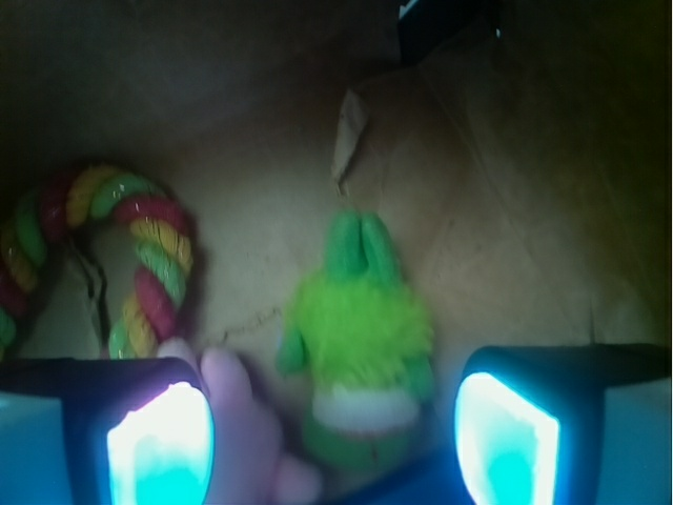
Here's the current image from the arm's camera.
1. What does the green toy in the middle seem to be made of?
It seems to be made of soft, fuzzy plush fabric.
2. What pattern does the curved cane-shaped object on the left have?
Twisted multicolored stripes
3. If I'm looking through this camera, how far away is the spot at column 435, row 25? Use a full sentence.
The spot at column 435, row 25 appears at a camera distance of 12.0 cm.
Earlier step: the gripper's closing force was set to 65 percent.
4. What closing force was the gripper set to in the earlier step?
The gripper's closing force was set to 65 percent.
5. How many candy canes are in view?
One
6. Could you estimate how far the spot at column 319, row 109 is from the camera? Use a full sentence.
The spot at column 319, row 109 appears at a camera distance of 13.7 cm.
